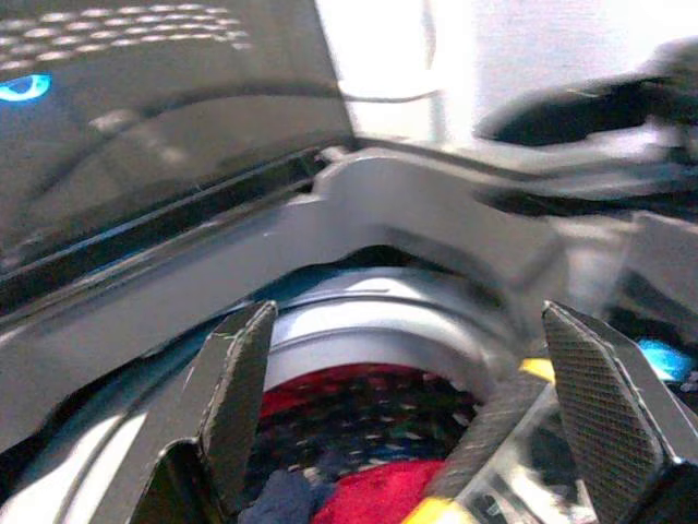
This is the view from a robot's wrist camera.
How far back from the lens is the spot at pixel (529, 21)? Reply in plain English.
About 65.2 centimeters from the camera.
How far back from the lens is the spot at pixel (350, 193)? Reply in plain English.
About 41.4 centimeters from the camera.
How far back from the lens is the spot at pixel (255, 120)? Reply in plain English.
About 39.8 centimeters from the camera.
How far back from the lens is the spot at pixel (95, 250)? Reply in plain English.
About 33.8 centimeters from the camera.
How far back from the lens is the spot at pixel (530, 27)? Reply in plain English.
About 65.5 centimeters from the camera.
